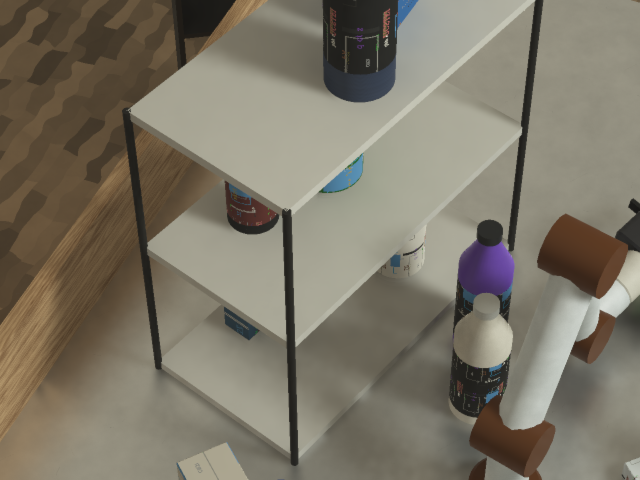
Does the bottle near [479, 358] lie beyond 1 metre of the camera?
yep
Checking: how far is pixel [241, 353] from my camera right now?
2.15 metres
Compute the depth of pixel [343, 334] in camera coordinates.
2.16 metres
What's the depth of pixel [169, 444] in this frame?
2.07 metres
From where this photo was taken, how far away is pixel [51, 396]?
2.12 metres
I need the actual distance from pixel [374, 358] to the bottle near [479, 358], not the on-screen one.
0.19 metres
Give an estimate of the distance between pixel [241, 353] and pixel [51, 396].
0.24 metres
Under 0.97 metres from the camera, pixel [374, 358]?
nope
